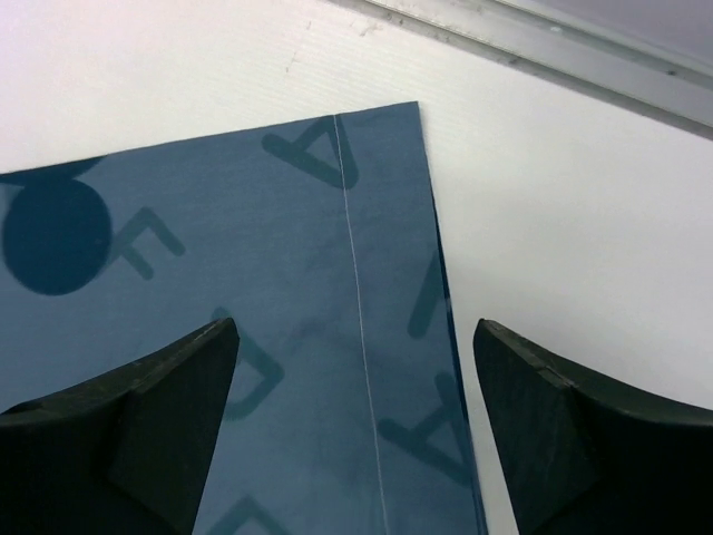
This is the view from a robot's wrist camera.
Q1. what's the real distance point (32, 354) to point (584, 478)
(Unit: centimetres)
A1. 28.9

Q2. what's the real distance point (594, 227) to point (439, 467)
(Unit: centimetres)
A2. 15.4

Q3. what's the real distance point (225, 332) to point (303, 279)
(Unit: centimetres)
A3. 11.0

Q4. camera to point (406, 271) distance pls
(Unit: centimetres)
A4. 24.2

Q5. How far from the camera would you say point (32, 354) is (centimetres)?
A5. 25.3

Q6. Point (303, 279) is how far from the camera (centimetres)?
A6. 24.6

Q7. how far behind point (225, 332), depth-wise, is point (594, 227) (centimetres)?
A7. 10.0

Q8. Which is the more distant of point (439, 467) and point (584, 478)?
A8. point (439, 467)

